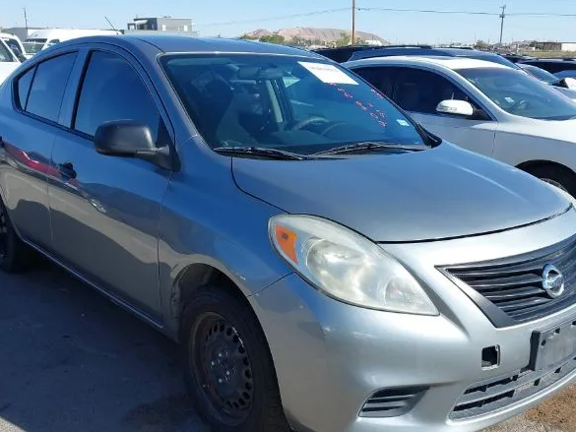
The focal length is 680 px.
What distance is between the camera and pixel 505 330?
2463mm

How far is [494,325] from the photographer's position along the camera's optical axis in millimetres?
2450

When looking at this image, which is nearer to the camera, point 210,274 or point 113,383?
point 210,274

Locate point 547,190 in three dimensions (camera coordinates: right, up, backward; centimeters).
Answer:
(123, 12, -321)

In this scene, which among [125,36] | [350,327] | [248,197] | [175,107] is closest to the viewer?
[350,327]

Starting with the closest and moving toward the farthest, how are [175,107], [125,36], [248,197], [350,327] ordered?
1. [350,327]
2. [248,197]
3. [175,107]
4. [125,36]

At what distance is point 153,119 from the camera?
339cm

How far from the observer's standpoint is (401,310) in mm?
2399

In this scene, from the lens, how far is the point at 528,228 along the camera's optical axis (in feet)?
8.96

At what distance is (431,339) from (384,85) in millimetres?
5261

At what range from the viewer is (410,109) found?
7.02 metres

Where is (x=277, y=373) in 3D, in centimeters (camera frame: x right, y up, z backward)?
(-4, -59, -255)

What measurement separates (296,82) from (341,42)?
223ft

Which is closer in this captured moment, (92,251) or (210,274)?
(210,274)

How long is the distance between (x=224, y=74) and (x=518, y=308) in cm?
198

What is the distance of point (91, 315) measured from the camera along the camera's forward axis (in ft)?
14.5

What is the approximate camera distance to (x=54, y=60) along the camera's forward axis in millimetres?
4473

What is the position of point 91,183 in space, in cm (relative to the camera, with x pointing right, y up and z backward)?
(-105, 17, -364)

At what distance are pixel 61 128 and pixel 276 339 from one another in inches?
89.4

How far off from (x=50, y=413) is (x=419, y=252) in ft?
6.50

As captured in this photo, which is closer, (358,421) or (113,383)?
(358,421)

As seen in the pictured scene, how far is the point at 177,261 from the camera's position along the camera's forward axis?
9.90 ft

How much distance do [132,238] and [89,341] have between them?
3.39 feet
